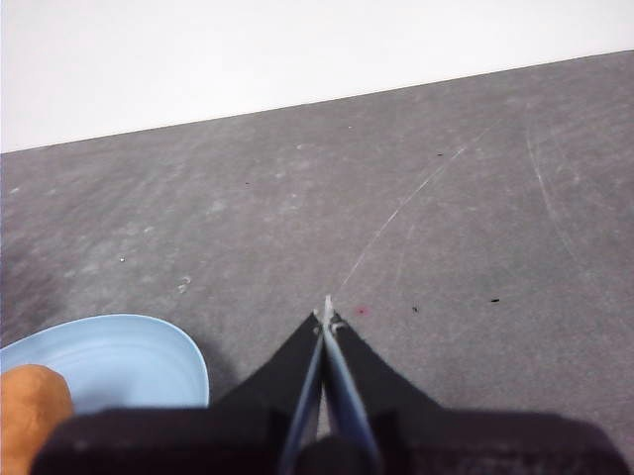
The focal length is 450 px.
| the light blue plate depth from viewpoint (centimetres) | 30.6 |
